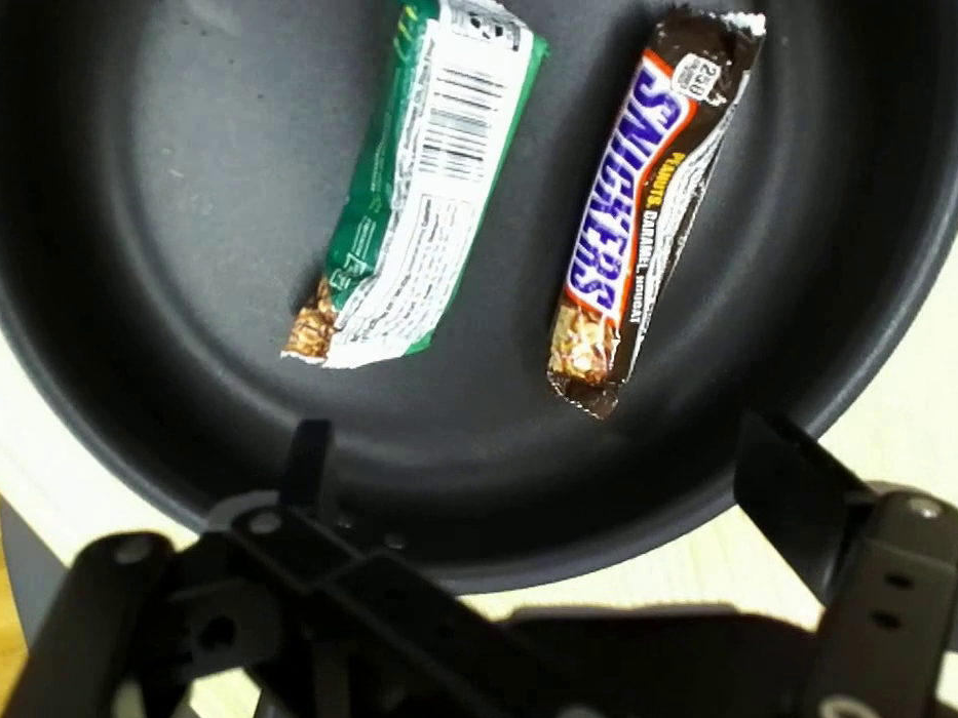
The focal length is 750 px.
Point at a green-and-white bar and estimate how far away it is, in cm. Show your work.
Pixel: (414, 195)
Opposite edges: (356, 167), (485, 212)
Span in pixels = sqrt((485 - 356)**2 + (212 - 167)**2) = 137 px
True span ~ 4.4 cm
Distance from the camera = focal length * true span / span in pixels = 750 * 4.4 / 137 = 24.1 cm
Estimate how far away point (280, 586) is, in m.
0.103
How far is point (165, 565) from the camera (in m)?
0.107
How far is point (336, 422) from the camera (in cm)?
29.4
